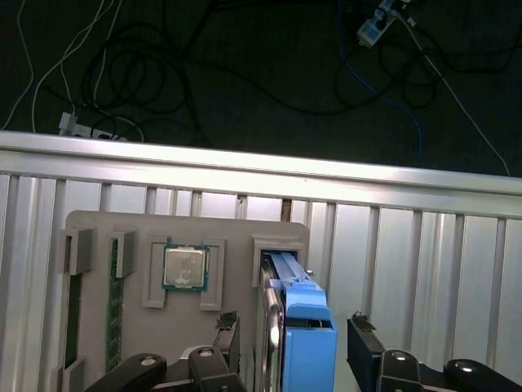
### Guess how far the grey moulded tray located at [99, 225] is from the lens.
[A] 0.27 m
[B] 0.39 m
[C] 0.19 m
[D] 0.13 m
A

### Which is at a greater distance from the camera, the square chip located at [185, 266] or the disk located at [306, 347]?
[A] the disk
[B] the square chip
B

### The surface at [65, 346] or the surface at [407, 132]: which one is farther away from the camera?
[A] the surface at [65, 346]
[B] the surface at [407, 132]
B

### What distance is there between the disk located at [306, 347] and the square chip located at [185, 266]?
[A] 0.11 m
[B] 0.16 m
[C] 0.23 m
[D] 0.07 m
B

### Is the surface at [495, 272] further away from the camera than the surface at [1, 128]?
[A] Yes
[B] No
B

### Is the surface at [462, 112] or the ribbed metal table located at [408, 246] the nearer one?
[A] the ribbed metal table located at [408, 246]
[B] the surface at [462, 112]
A

